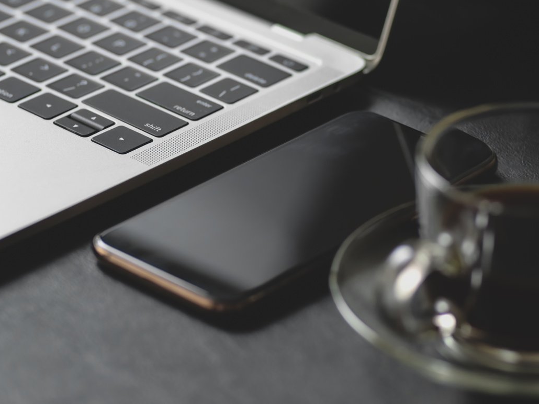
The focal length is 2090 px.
(1) Which is closer: the shift key located at (x=136, y=113), the glass coffee cup? Tell me briefly.
Solution: It looks like the glass coffee cup is nearer.
